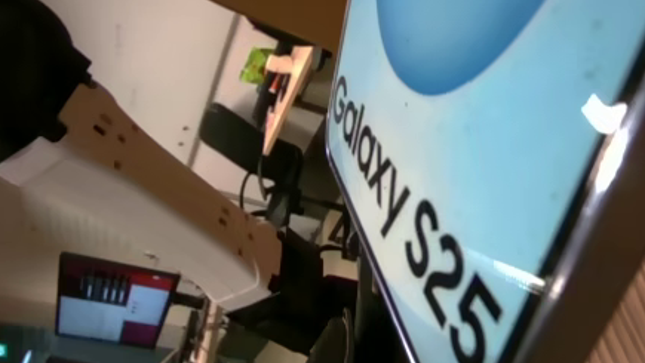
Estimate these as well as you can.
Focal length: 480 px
**What's the z-distance of the surface at (208, 120) from the camera?**
About 3.13m.

**I need to know which is nearer the camera, the surface at (325, 323) or the surface at (33, 314).**
The surface at (325, 323).

**Hey, which is nearer the camera, the surface at (101, 34) or the surface at (151, 234)?**
The surface at (151, 234).

**depth of the surface at (95, 30)**
About 2.92m.

**Find the distance between the surface at (151, 234) and the surface at (325, 323).**
About 0.17m.

